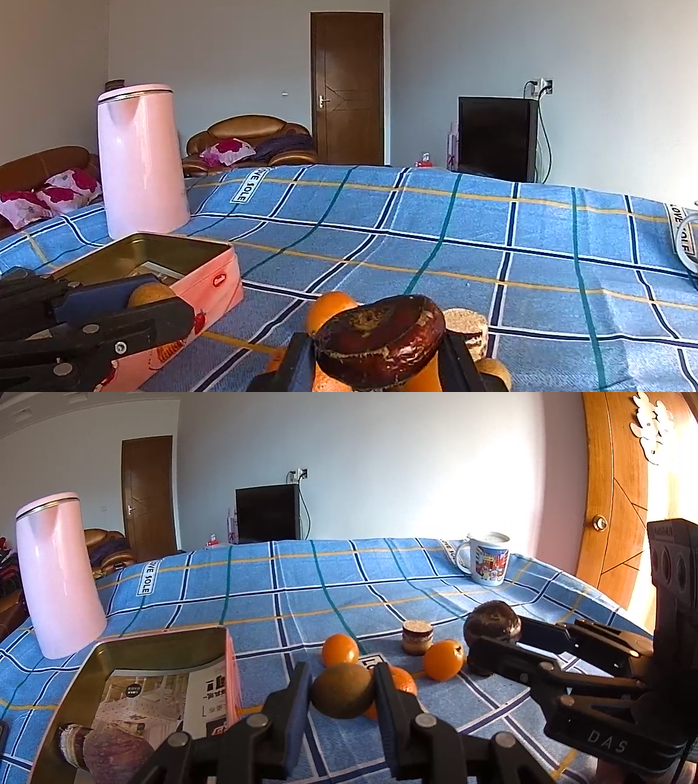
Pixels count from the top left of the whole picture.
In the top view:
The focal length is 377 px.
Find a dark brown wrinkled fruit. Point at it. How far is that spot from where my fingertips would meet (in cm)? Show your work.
Where the fingertips would meet: pixel (377, 349), depth ~ 12.9 cm
Dark brown wrinkled fruit: pixel (379, 342), depth ~ 10.5 cm
Ahead = object depth - fingertip depth = 10.5 - 12.9 = -2.4 cm
Right of the fingertips ~ 0.0 cm
Down from the fingertips ~ -0.9 cm
Total distance = sqrt(ahead**2 + right**2 + down**2) = sqrt((-2.4)**2 + 0.0**2 + (-0.9)**2) = 2.6 cm
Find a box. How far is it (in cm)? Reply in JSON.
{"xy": [205, 277], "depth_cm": 26.2}
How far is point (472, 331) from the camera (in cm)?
21.6
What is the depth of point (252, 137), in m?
3.612
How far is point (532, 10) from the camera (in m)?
1.511
